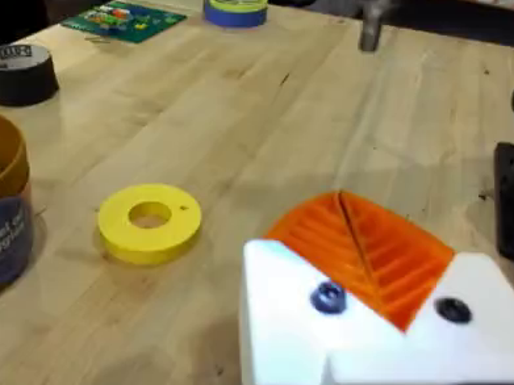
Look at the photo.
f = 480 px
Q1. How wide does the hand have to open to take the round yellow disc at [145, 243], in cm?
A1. Probably around 8.3 cm.

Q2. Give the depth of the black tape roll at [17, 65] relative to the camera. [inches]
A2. Its depth is about 23.1 in.

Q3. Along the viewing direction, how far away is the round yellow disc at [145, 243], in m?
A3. It's about 0.384 m away.

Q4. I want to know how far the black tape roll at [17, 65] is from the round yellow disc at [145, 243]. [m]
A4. Straight line: 0.338 m.

